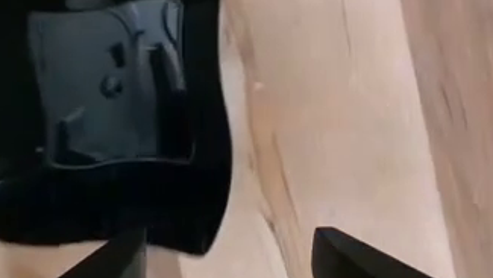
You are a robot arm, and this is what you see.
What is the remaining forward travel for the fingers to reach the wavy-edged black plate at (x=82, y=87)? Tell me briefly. Approximately 42mm.
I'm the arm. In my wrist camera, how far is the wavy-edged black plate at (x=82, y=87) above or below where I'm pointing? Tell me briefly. Just 26mm up.
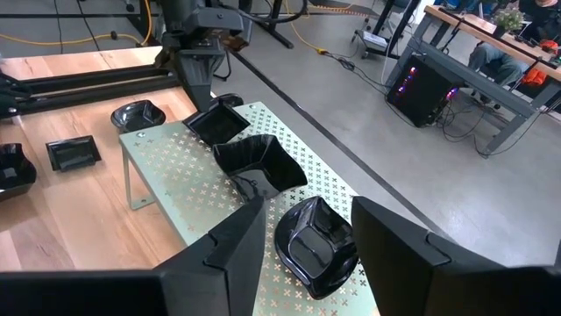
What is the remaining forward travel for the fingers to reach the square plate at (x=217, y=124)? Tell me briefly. Approximately 271mm.
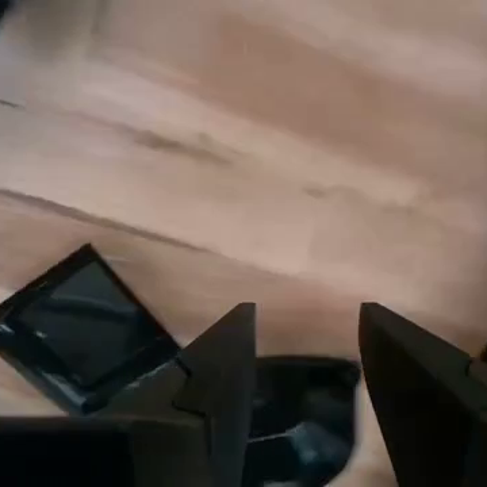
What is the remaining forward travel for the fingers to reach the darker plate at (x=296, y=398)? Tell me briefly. Approximately 74mm.
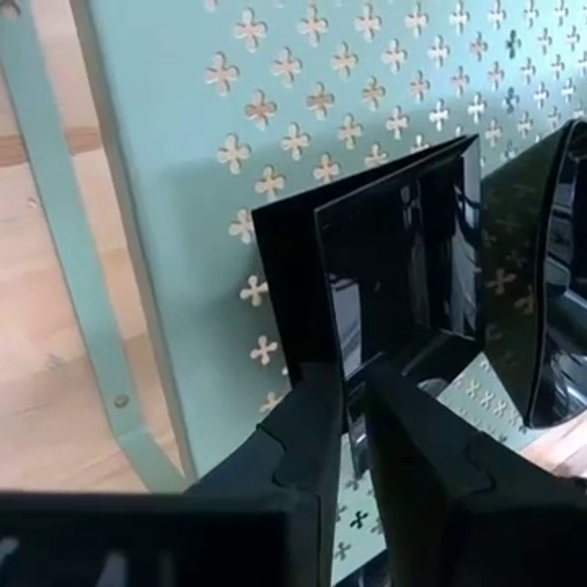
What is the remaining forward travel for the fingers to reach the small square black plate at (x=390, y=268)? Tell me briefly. Approximately 31mm.
